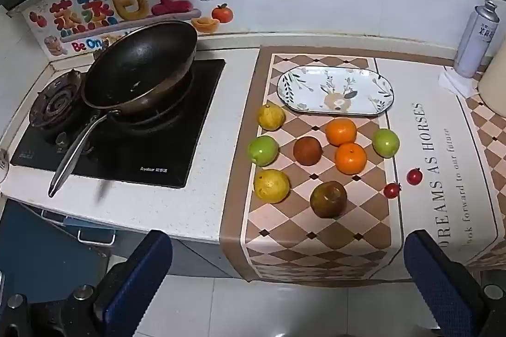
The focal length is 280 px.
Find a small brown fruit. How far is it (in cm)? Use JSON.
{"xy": [308, 150], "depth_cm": 54.3}
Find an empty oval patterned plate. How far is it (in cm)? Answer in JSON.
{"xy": [334, 91], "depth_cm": 67.8}
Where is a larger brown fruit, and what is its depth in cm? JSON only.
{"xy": [329, 199], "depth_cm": 46.8}
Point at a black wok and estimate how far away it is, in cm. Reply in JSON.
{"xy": [142, 69], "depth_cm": 67.5}
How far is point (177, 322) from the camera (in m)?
1.03
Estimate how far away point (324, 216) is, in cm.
48.7
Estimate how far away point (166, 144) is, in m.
0.61
